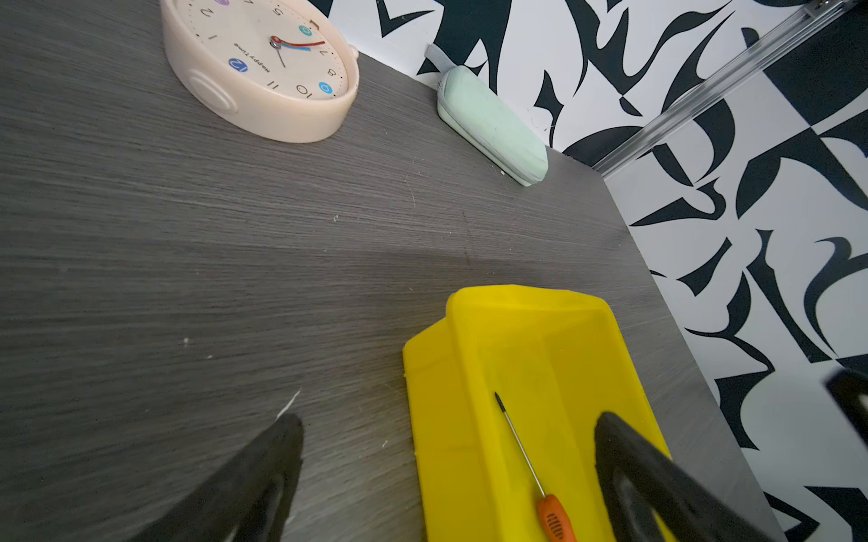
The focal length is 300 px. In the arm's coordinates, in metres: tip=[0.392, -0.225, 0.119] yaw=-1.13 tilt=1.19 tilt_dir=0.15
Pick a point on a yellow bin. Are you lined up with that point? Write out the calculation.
Yellow bin: pixel (525, 343)
Spot straight below the gripper: (326, 464)
Gap right in the image ≈ 0.157 m
Gap up in the image ≈ 0.093 m
Image right, in the arm's axes = (cos(yaw), sin(yaw)) = (cos(-1.13), sin(-1.13)) = (0.427, -0.904)
Image up, in the arm's axes = (-sin(yaw), cos(yaw)) = (0.904, 0.427)
Move = gap right × image right + gap up × image up = 0.157 × (0.427, -0.904) + 0.093 × (0.904, 0.427) = (0.151, -0.102) m
New position = tip + move = (0.392, -0.225) + (0.151, -0.102) = (0.543, -0.327) m
Distance to move = √(0.151² + (-0.102)²) = 0.182 m
Lined up (within 0.02 m)? 0.182 ≥ 0.02, so no
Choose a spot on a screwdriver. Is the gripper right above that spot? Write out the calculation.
Screwdriver: pixel (556, 524)
Spot straight below the gripper: (326, 464)
Gap right in the image ≈ 0.155 m
Gap up in the image ≈ -0.028 m
Image right, in the arm's axes = (cos(yaw), sin(yaw)) = (cos(-1.13), sin(-1.13)) = (0.427, -0.904)
Image up, in the arm's axes = (-sin(yaw), cos(yaw)) = (0.904, 0.427)
Move = gap right × image right + gap up × image up = 0.155 × (0.427, -0.904) + (-0.028) × (0.904, 0.427) = (0.041, -0.152) m
New position = tip + move = (0.392, -0.225) + (0.041, -0.152) = (0.433, -0.377) m
Distance to move = √(0.041² + (-0.152)²) = 0.157 m
Lined up (within 0.02 m)? 0.157 ≥ 0.02, so no
